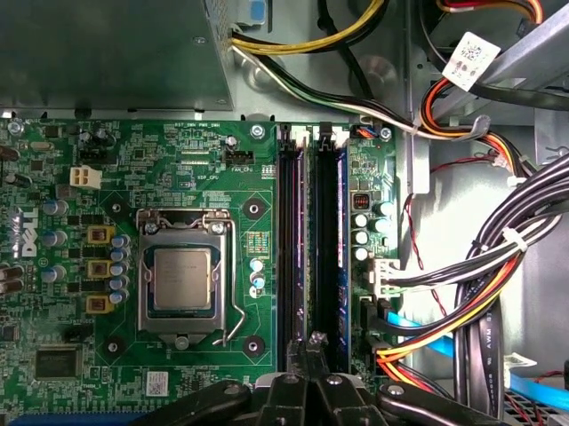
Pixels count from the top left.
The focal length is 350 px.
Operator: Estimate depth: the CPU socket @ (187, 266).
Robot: Around 7.4 in
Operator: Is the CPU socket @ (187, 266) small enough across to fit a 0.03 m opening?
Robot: No
